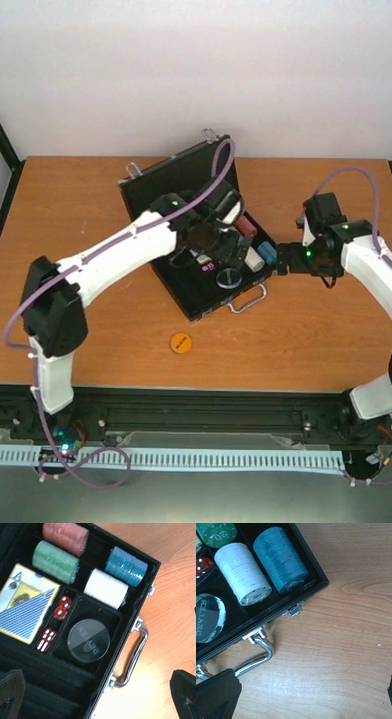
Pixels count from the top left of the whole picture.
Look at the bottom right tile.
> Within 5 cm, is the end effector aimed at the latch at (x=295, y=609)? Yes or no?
Yes
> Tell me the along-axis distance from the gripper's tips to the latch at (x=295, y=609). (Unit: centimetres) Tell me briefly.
About 8.8 cm.
